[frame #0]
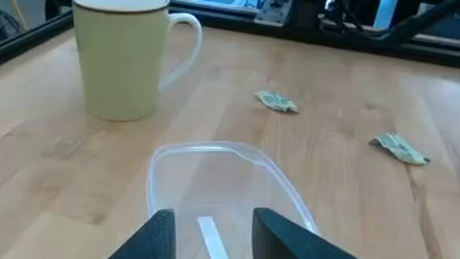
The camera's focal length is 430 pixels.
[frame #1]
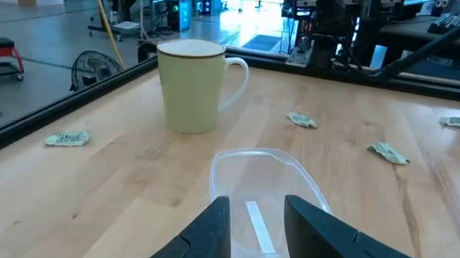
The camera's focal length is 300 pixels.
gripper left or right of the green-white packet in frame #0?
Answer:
left
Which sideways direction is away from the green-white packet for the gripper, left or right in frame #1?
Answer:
left
